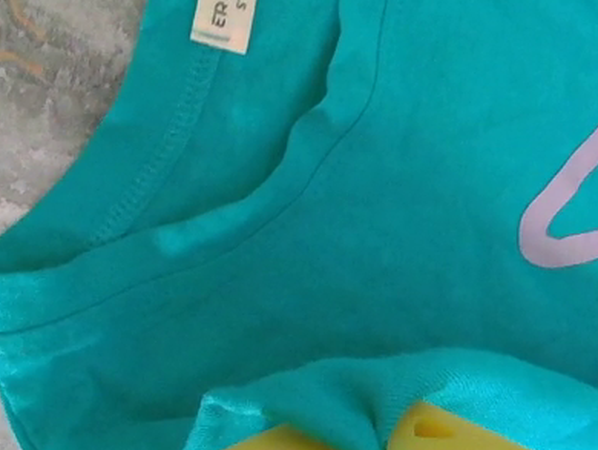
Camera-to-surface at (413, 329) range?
20.0 cm
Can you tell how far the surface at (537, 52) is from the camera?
20.0 cm
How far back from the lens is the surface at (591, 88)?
20.8 cm
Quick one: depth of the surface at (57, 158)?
17.0 cm
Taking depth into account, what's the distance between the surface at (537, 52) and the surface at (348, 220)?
8.9 cm
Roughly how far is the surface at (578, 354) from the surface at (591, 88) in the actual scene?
10.0 cm
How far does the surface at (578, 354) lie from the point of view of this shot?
22.0 cm
